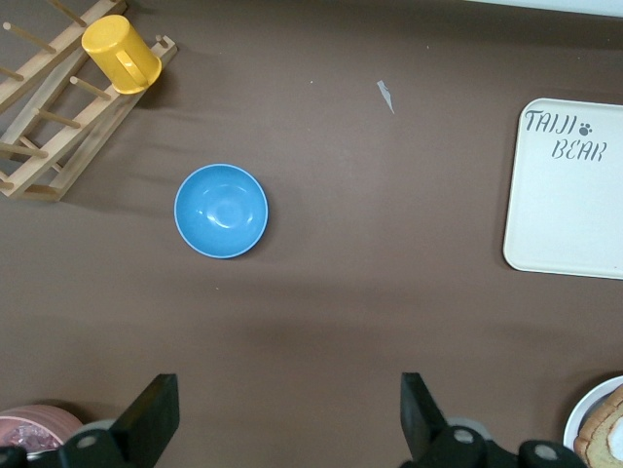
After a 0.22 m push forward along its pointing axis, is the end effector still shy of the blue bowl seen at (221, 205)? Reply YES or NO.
YES.
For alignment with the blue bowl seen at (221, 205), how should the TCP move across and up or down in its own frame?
You'd move 13.2 cm left and 7.6 cm up.
